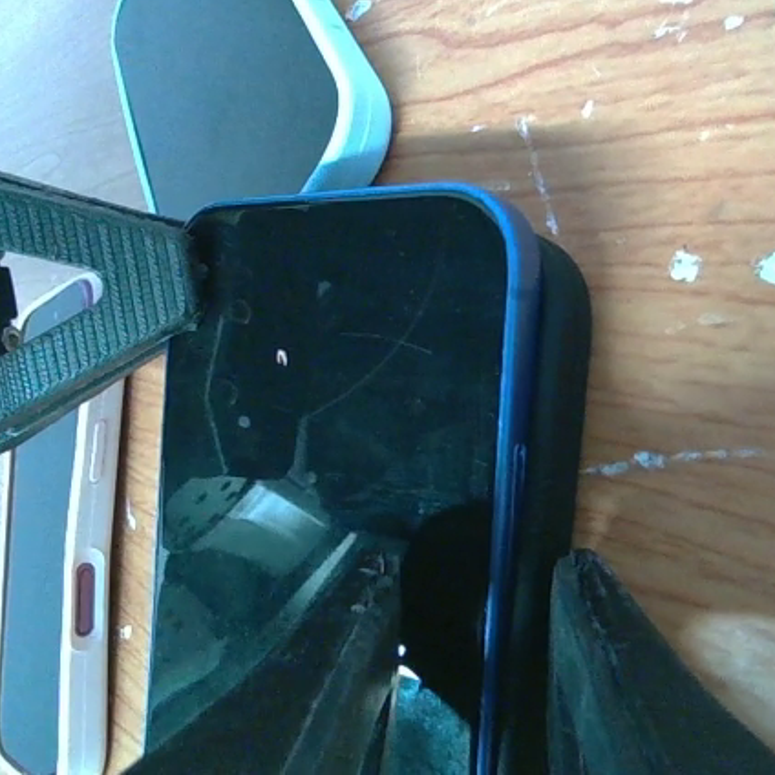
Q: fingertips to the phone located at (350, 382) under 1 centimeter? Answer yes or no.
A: No
